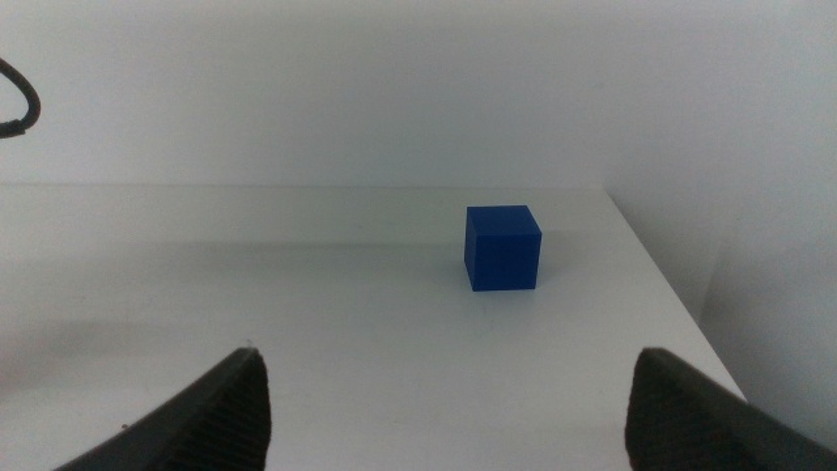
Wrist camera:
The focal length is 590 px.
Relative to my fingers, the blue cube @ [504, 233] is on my right.
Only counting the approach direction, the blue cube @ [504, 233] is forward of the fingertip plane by 32.2cm.
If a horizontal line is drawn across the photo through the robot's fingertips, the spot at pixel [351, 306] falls above it.
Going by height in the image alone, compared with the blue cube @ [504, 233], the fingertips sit lower.
